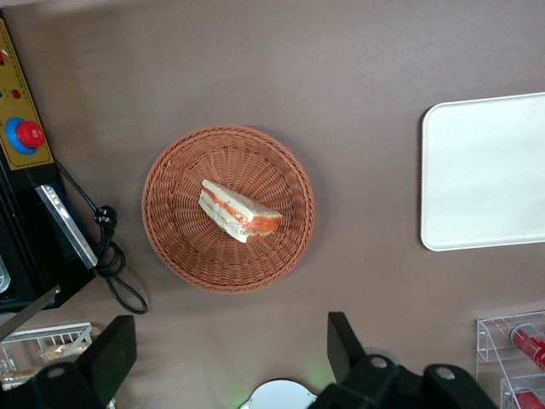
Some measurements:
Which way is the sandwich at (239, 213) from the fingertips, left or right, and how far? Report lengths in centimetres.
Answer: Something like 3.9 centimetres left.
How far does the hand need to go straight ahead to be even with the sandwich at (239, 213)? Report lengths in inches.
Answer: Roughly 13.3 inches ahead of the tips.
